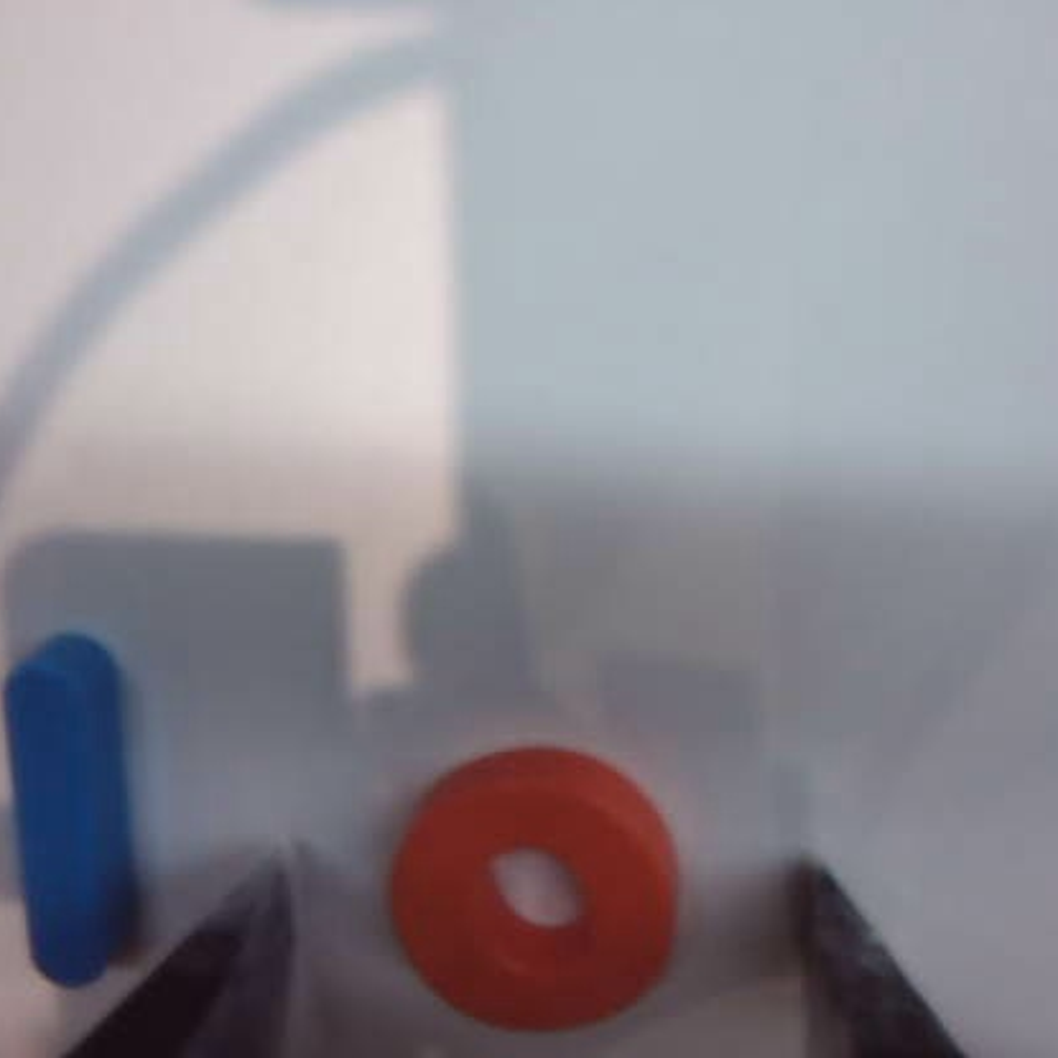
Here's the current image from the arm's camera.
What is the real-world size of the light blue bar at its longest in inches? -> 1.3 inches.
